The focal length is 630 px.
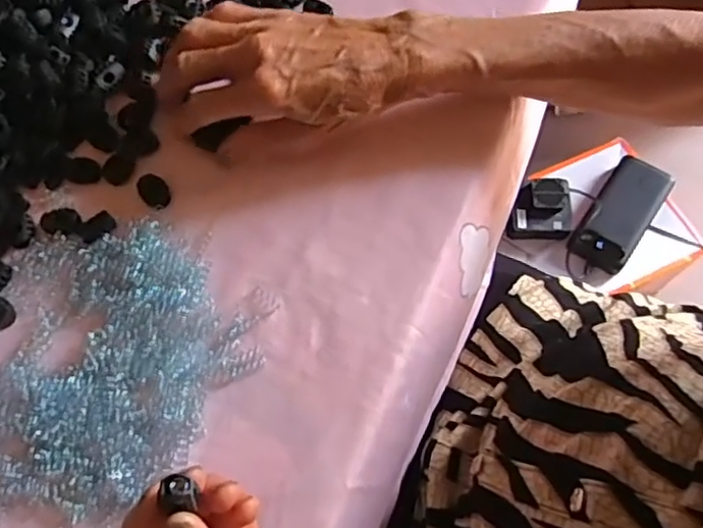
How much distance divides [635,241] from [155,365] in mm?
635

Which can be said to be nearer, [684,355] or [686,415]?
[686,415]

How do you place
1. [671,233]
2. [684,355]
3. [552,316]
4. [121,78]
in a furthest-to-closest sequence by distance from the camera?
[671,233]
[552,316]
[121,78]
[684,355]

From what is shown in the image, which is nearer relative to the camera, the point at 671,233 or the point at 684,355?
the point at 684,355

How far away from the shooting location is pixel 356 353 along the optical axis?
356 mm

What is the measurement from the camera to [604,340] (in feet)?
1.371

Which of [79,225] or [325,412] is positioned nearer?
[325,412]

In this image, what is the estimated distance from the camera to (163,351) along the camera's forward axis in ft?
1.152

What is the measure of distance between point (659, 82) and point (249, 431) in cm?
31.2

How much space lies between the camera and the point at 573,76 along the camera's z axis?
0.374 metres

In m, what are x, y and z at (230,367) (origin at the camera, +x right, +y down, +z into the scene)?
(-0.068, 0.058, 0.351)

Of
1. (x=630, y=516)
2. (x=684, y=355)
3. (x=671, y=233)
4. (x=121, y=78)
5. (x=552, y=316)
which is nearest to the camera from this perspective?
(x=630, y=516)

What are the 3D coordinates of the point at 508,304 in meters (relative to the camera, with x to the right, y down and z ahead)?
(0.124, 0.032, 0.495)

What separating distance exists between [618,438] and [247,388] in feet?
0.665

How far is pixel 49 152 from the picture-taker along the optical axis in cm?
40.0

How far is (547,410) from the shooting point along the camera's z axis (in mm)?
380

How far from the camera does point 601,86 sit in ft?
1.246

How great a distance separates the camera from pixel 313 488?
0.326 meters

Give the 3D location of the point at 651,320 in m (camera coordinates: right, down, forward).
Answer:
(0.206, 0.039, 0.431)

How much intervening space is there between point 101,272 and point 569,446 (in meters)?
0.287

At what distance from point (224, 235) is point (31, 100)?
15.7cm

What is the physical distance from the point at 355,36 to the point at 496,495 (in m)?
0.282

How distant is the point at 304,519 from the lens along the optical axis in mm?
317
